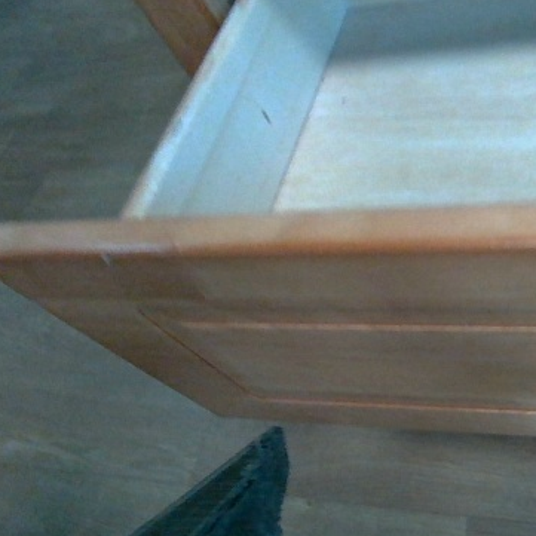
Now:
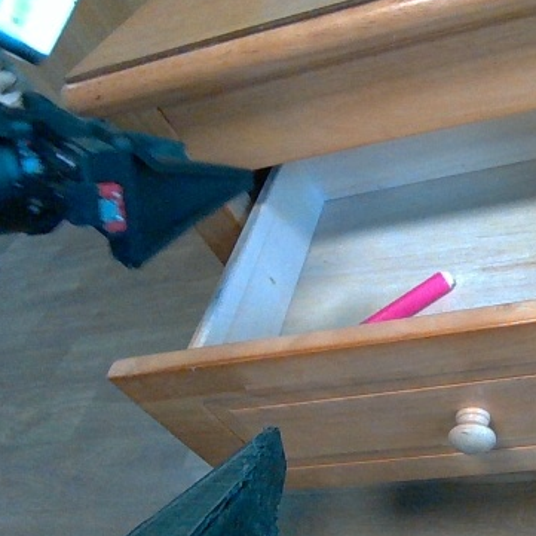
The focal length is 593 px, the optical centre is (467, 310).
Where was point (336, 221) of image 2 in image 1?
[363, 40]
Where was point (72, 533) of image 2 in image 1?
[46, 397]
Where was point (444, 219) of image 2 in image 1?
[522, 49]
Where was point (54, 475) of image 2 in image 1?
[27, 330]
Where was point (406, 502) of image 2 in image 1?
hidden
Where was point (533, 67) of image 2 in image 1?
out of view
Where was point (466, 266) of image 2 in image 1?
out of view
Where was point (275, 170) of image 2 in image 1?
out of view
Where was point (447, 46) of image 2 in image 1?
out of view
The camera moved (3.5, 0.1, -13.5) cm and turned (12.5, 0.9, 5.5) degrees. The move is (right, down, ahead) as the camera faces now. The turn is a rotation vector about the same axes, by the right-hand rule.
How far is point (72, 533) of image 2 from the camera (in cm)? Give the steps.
Same point in image 1: (46, 397)
Lens distortion: too large to triangulate
Depth by eye: about 78.2 cm
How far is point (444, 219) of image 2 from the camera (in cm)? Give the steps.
Same point in image 1: (522, 49)
Lens distortion: small
With the camera's turn undone = (522, 49) rotated by (-12.5, -0.9, -5.5) degrees = (492, 189)
Parallax in x = 492 - 444 = 48 px
Pixels from centre = 492 - 467 = 25 px
Depth = (focal length * move right - pixels from centre * move ahead) / parallax = (593 * 3.5 - 25 * (-13.5)) / 48 = (2075.5 - (-337.5)) / 48 = 2413 / 48 = 50.3 cm
